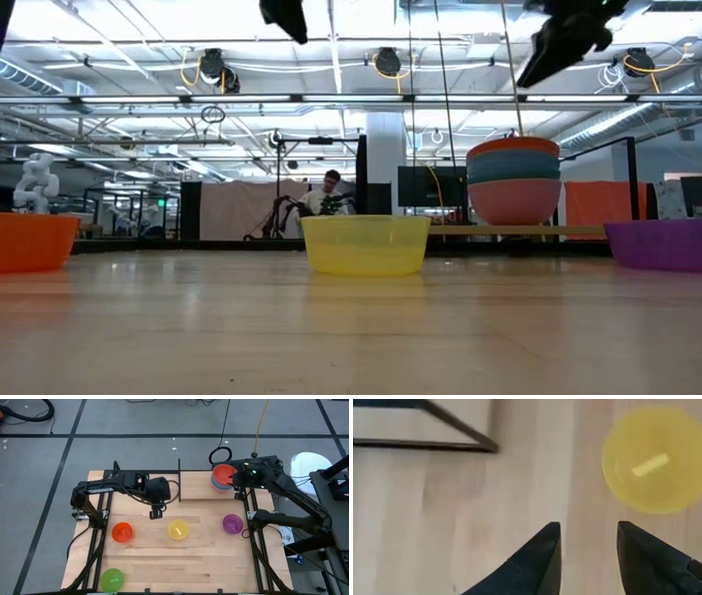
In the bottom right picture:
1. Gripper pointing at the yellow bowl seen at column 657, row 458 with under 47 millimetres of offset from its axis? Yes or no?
No.
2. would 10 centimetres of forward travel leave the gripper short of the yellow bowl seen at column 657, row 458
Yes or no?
Yes.
